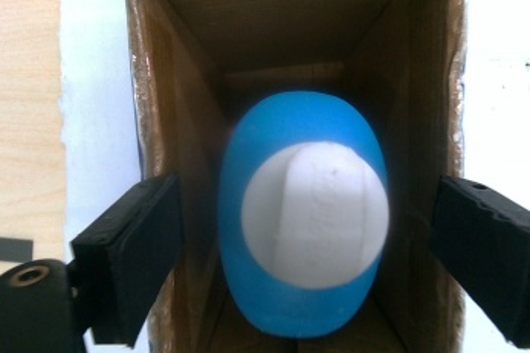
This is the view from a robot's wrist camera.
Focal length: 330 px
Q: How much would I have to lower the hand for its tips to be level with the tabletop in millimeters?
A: 163 mm
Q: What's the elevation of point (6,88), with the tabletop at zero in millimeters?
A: 0 mm
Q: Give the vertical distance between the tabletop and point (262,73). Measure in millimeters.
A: 18 mm
